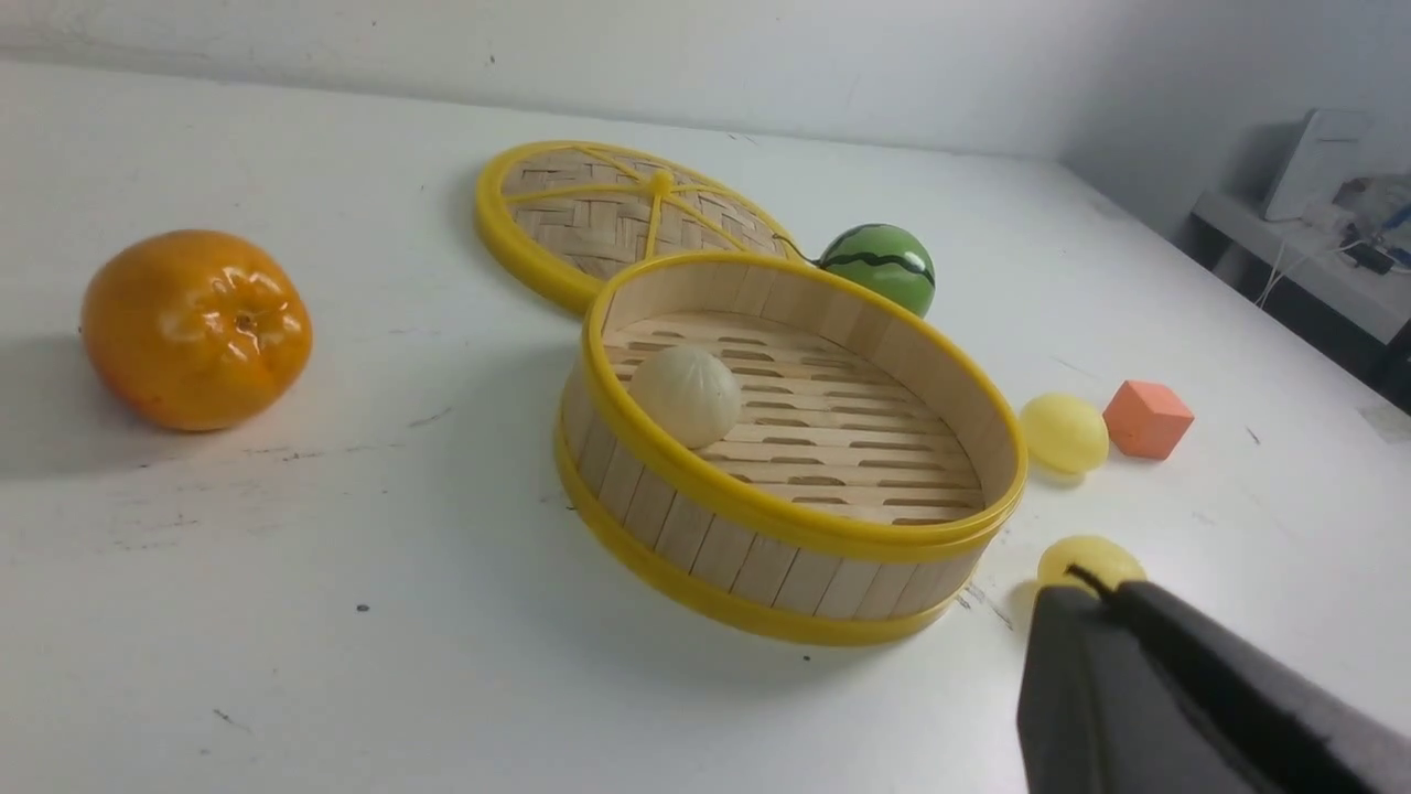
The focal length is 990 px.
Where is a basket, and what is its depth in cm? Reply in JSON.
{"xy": [810, 527], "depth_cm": 38.6}
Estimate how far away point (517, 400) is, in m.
0.50
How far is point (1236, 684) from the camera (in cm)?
9.4
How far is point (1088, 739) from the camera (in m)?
0.09
